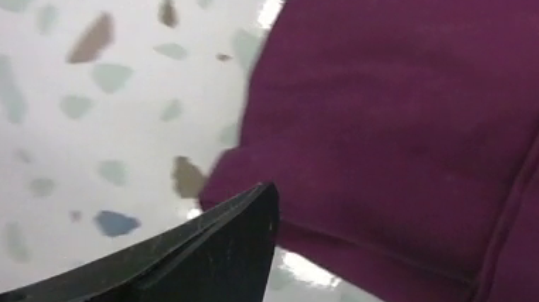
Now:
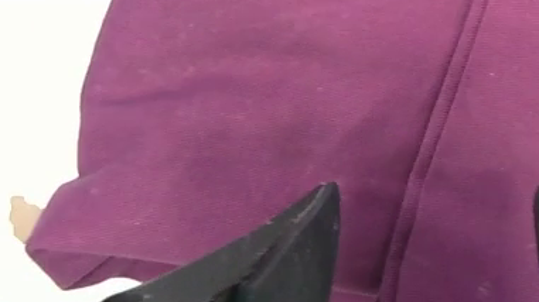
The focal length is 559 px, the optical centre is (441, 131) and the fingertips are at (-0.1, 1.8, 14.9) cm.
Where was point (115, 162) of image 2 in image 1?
[272, 137]
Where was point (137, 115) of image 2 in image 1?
[294, 100]
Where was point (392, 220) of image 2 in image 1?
[495, 218]
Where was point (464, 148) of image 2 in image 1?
out of view
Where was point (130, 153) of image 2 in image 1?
[285, 131]
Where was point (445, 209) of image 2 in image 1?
out of view
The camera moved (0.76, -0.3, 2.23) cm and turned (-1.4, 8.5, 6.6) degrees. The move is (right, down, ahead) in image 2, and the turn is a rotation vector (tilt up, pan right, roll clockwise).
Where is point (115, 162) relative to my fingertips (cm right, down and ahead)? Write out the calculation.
Match in image 1: (272, 137)
Lens distortion: small
Corrected for the turn = (272, 137) rotated by (1.4, -8.5, -6.6) degrees = (178, 149)
Disparity in x = 178 - 115 = 63 px
Pixels from centre = 178 - 441 = -263 px
Depth = (focal length * move right - pixels from centre * move ahead) / disparity = (559 * 0.76 - (-263) * 2.23) / 63 = (424.84 - (-586.49)) / 63 = 1011.33 / 63 = 16.1 cm
Right of the camera ~ -9.6 cm
Down from the camera ~ 0.9 cm
Offset = (right, down, depth) - fingertips = (-9.6, 0.9, 16.1) - (-0.1, 1.8, 14.9) = (-9.5, -0.9, 1.2) cm
Between the fingers? no
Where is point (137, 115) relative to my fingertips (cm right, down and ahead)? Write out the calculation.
Match in image 1: (294, 100)
Lens distortion: small
Corrected for the turn = (294, 100) rotated by (1.4, -8.5, -6.6) degrees = (197, 107)
Disparity in x = 197 - 137 = 60 px
Pixels from centre = 197 - 441 = -244 px
Depth = (focal length * move right - pixels from centre * move ahead) / disparity = (559 * 0.76 - (-244) * 2.23) / 60 = (424.84 - (-544.12)) / 60 = 968.96 / 60 = 16.1 cm
Right of the camera = (x - centre x) * depth / focal length = (137 - 441) * 16.1 / 559 = -8.8 cm
Down from the camera = (y - centre y) * depth / focal length = (115 - 131) * 16.1 / 559 = -0.5 cm
Offset = (right, down, depth) - fingertips = (-8.8, -0.5, 16.1) - (-0.1, 1.8, 14.9) = (-8.7, -2.3, 1.2) cm
Between the fingers? no
